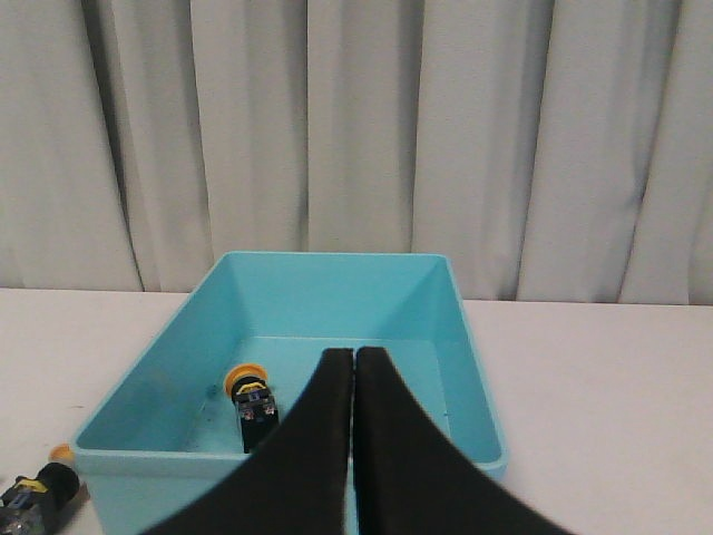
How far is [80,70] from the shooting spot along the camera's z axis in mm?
619

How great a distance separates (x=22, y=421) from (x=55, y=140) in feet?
1.091

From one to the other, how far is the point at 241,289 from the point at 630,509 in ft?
1.304

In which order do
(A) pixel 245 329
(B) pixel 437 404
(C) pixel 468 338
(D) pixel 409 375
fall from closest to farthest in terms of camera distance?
(C) pixel 468 338
(B) pixel 437 404
(D) pixel 409 375
(A) pixel 245 329

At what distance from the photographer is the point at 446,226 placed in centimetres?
64.7

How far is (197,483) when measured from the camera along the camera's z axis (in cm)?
29.5

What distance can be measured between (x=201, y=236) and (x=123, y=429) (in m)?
0.381

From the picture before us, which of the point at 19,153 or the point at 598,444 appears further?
the point at 19,153

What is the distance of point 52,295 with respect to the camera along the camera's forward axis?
724mm

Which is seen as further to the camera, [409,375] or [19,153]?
[19,153]

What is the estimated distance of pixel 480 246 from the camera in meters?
0.660

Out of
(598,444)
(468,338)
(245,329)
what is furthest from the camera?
(245,329)

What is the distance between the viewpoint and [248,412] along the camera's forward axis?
16.80 inches

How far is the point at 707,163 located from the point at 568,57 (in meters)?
0.192

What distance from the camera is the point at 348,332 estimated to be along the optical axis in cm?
60.3

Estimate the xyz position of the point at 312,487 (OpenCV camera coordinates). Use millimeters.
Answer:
(-5, 27, 65)

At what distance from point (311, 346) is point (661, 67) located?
1.526 feet

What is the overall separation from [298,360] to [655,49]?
0.482 metres

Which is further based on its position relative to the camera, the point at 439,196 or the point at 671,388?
the point at 439,196

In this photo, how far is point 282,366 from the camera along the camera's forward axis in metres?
0.557

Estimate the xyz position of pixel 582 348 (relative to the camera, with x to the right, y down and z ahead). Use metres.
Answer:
(0.246, 0.101, 0.594)

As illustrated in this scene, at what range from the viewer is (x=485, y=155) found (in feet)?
1.986

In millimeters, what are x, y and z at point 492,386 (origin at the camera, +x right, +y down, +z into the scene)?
(135, 127, 531)
